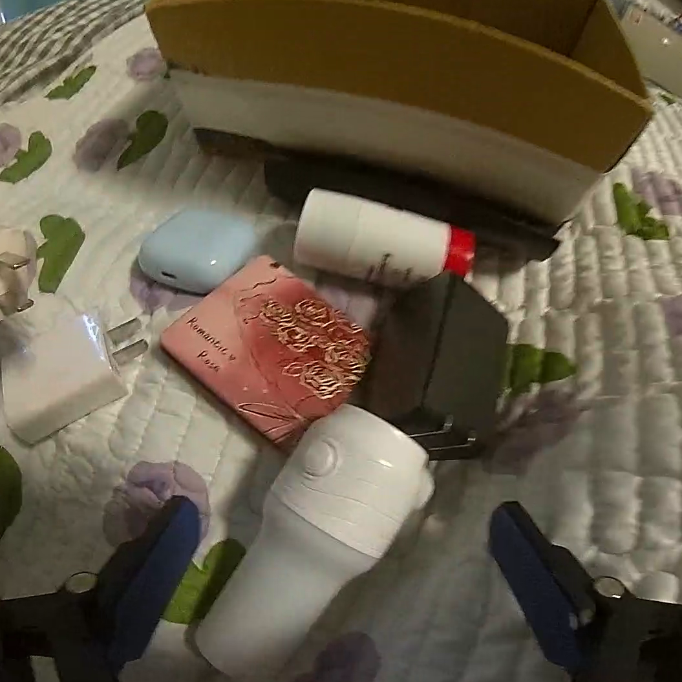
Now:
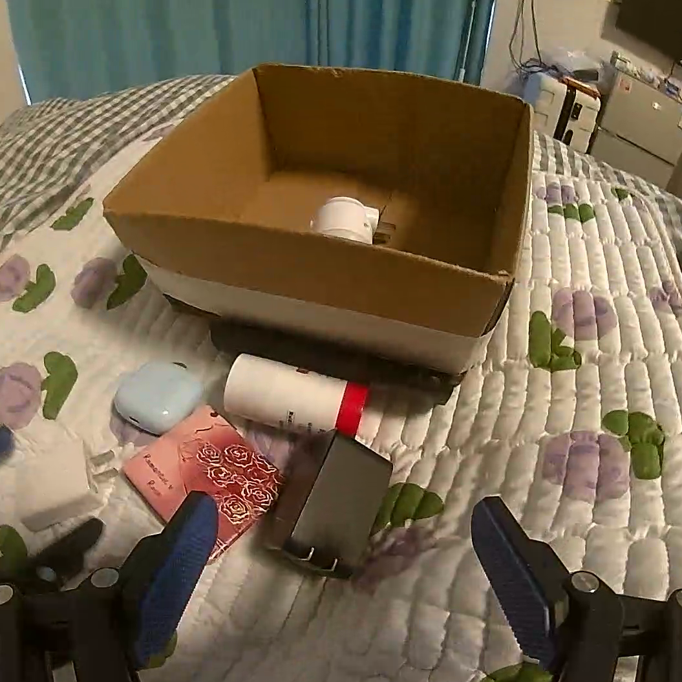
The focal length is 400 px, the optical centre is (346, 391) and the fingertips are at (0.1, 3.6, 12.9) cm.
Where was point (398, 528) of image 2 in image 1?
[524, 394]
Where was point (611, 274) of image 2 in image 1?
[677, 163]
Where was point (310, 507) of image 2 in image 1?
[441, 360]
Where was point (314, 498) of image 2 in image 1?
[445, 348]
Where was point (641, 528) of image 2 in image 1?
out of view
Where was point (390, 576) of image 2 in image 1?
[545, 446]
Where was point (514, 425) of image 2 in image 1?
[622, 285]
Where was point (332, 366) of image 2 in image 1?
[424, 206]
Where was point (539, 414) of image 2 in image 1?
[645, 277]
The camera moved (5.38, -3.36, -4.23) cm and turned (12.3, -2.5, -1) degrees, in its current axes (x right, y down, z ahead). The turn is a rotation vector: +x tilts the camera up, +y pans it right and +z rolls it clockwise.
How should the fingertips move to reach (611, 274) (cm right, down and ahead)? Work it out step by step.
In image 1: (677, 163)
Lens distortion: too large to triangulate
Depth: about 23.2 cm
Right of the camera: about 19.1 cm
Down from the camera: about -8.4 cm
Offset = (right, down, depth) - fingertips = (19.1, -8.4, 23.2) - (0.1, 3.6, 12.9) = (19.0, -12.0, 10.3) cm
If I closed now, would that point be between the fingertips? no
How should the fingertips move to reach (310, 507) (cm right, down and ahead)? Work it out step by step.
In image 1: (441, 360)
Lens distortion: small
Corrected for the turn = (441, 360) rotated by (-12.3, 2.5, 1) degrees = (460, 448)
Parallax in x = 460 - 310 = 150 px
Pixels from centre = 460 - 346 = 114 px
Depth = (focal length * move right - pixels from centre * move ahead) / parallax = (400 * 5.38 - 114 * (-4.23)) / 150 = (2152 - (-482.22)) / 150 = 2634.22 / 150 = 17.6 cm
Right of the camera: about -1.6 cm
Down from the camera: about 5.3 cm
Offset = (right, down, depth) - fingertips = (-1.6, 5.3, 17.6) - (0.1, 3.6, 12.9) = (-1.7, 1.7, 4.7) cm
If I closed now, would that point be between the fingertips? no
